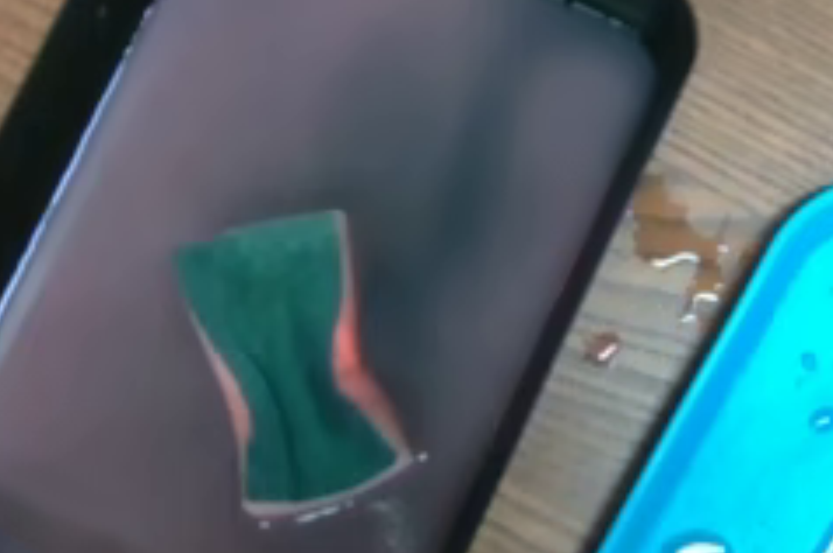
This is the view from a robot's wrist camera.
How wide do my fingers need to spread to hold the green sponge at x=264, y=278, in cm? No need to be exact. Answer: 4
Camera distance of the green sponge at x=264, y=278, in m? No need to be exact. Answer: 0.36
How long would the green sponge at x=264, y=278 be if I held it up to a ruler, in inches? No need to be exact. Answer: 4
